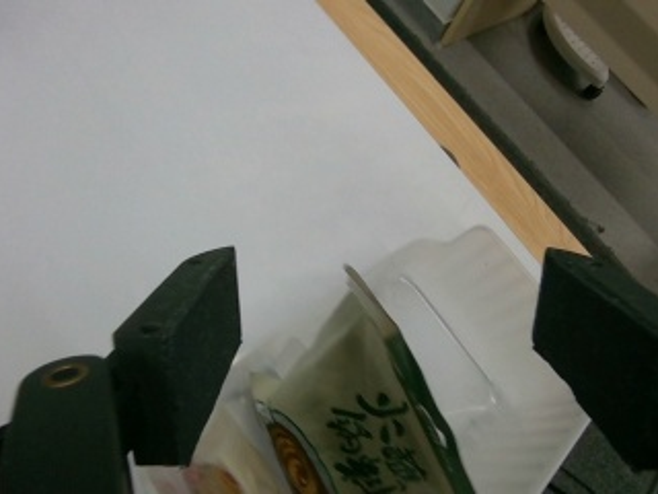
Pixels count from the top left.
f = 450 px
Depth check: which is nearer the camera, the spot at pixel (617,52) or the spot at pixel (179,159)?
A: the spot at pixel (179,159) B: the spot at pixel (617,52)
A
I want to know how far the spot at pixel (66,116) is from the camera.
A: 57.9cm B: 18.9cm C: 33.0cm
C
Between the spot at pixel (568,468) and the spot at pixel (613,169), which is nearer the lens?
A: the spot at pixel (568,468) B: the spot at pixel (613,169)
A
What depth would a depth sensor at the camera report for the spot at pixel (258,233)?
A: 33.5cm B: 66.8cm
A
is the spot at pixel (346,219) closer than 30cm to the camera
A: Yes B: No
B
